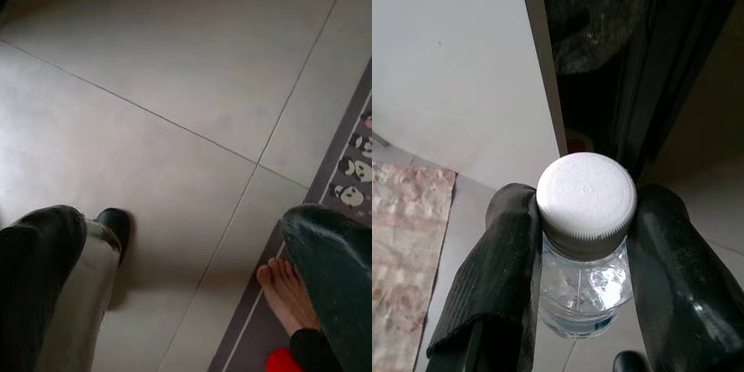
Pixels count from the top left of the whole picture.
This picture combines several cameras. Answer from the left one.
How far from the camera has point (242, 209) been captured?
643 millimetres

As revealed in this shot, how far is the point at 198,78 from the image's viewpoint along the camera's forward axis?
65.9 centimetres

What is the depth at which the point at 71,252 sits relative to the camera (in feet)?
0.288

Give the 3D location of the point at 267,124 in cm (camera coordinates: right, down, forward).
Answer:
(16.2, -12.4, 66.8)

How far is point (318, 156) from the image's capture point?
660mm

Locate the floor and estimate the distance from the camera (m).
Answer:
(148, 97), 0.649 m

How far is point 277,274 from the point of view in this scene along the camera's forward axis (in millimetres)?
610

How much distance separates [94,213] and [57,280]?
1.850 ft

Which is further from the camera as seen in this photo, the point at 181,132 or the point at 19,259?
the point at 181,132

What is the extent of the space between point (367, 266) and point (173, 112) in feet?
2.000

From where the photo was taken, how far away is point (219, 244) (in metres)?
0.640

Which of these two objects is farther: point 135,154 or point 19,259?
point 135,154

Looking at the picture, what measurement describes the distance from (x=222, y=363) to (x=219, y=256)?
201 mm

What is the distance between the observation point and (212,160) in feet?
2.110

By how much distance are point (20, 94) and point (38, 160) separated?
138mm

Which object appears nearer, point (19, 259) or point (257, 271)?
point (19, 259)

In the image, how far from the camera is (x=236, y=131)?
2.166 ft

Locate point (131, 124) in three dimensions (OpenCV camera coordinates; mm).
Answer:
(-107, -121, 642)
